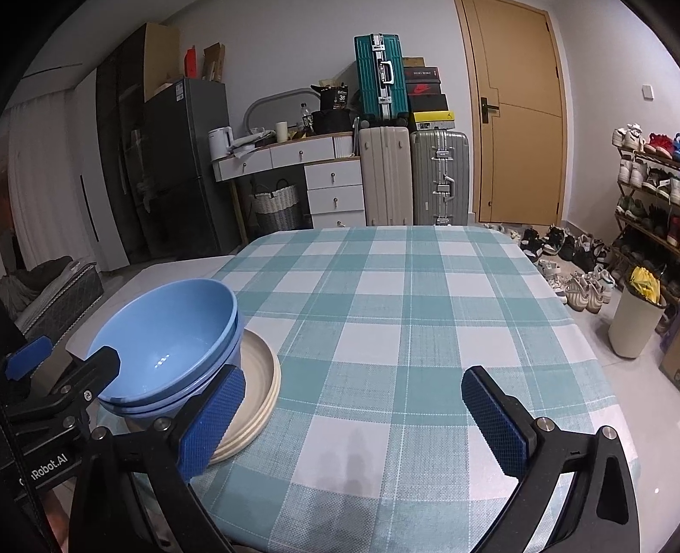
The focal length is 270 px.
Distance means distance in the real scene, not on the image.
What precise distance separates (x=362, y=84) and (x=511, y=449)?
1675 millimetres

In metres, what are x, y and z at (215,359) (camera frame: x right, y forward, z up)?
(-0.086, 0.161, -0.055)

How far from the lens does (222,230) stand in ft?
6.017

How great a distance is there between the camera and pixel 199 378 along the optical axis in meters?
0.148

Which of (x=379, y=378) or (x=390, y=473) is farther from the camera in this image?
(x=379, y=378)

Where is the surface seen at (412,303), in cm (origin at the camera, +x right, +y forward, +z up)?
(10.7, 37.6, -3.8)

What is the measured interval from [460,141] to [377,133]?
1.563ft

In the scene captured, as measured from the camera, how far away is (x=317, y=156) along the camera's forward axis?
57.82 inches

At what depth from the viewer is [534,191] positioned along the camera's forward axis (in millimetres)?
1720

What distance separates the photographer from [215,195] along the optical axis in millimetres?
1715

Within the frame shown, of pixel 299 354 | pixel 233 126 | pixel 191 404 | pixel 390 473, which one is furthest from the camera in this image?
pixel 233 126

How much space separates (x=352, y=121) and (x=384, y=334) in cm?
151.4

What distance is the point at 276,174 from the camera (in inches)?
78.35

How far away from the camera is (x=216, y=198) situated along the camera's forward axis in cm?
172.9

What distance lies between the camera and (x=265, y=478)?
17.2cm

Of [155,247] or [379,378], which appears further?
[155,247]

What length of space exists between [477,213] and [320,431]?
2157 millimetres

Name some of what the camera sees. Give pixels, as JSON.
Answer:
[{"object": "bin", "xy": [634, 324]}, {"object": "shoe rack", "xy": [652, 190]}]
